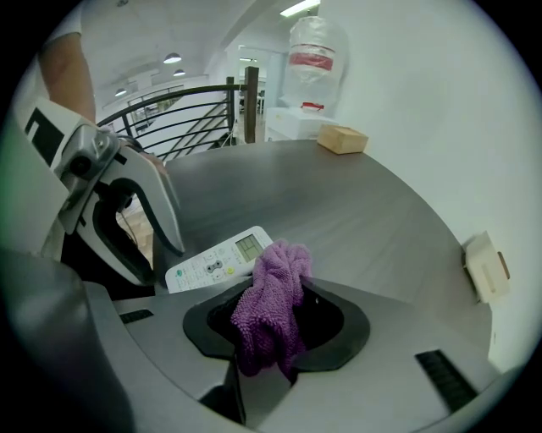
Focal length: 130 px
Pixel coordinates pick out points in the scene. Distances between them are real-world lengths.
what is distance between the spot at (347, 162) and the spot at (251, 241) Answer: 42.5 centimetres.
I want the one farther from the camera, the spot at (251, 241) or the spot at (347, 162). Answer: The spot at (347, 162).
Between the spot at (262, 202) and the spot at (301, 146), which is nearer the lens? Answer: The spot at (262, 202).
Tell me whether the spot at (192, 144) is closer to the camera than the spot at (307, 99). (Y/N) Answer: N.
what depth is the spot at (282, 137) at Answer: 57.0 centimetres.
